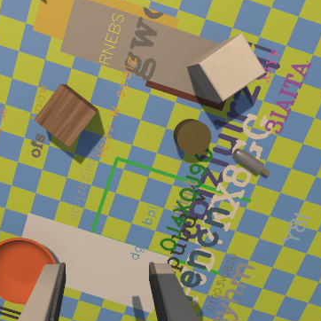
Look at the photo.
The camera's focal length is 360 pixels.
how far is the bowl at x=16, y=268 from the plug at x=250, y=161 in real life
Around 27.6 cm
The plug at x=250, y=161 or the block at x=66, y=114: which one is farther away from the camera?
The plug
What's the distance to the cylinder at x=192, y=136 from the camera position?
Around 35.2 cm
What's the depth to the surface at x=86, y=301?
Around 40.0 cm
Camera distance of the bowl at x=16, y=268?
Around 37.7 cm
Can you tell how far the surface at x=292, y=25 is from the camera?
Around 36.6 cm
